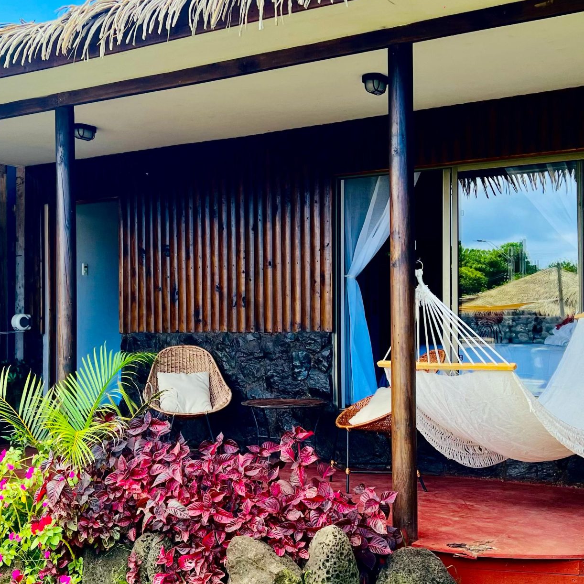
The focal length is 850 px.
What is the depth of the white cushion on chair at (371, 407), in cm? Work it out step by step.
Edges: (391, 387), (355, 427)
Real span ~ 25.6 cm
Span in the image = sqrt((391 - 355)**2 + (427 - 387)**2) = 54 px
Depth = focal length * real span / span in the image = 850 * 25.6 / 54 = 403.0 cm
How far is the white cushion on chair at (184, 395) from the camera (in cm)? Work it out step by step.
Edges: (158, 389), (210, 389)
Real span ~ 33.4 cm
Span in the image = 210 - 158 = 52 px
Depth = focal length * real span / span in the image = 850 * 33.4 / 52 = 546.0 cm
